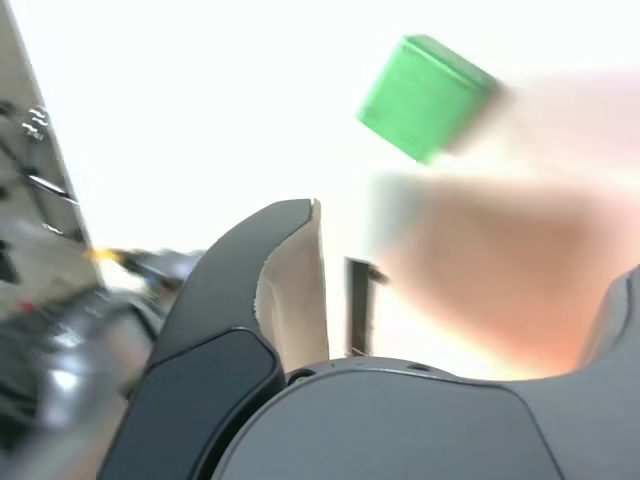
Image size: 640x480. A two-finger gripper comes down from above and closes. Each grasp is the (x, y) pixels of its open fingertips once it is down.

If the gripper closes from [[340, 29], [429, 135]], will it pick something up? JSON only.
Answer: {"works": false, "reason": "finger_hits_object"}

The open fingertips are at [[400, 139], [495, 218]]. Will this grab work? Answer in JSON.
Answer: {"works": false, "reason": "finger_hits_object"}

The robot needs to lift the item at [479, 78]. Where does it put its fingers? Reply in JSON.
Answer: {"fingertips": [[375, 56], [485, 132]]}

